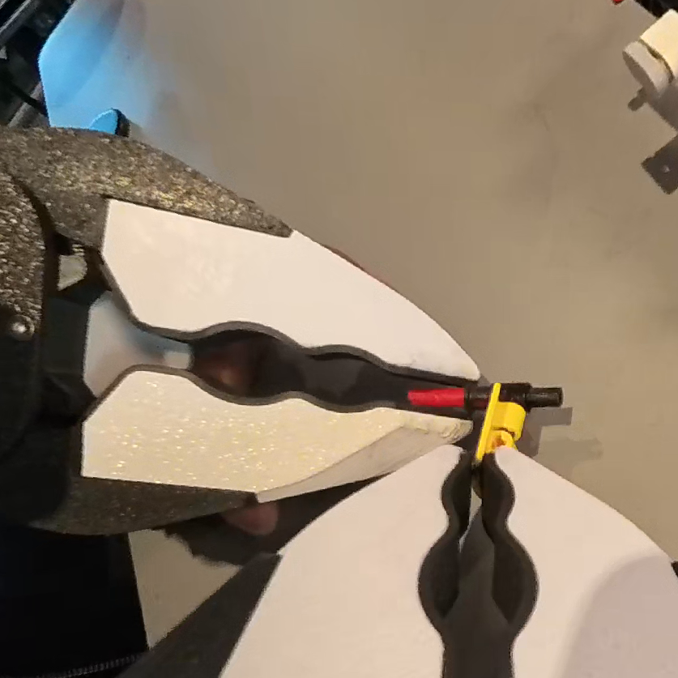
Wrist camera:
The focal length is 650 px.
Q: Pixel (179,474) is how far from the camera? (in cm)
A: 16.4 centimeters
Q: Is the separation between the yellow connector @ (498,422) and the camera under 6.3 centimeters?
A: nope
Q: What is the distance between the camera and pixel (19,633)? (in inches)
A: 11.0 inches
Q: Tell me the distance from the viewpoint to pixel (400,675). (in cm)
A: 7.0 centimeters
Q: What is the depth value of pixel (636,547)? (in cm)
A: 8.6 centimeters
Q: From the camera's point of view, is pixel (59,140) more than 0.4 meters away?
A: nope
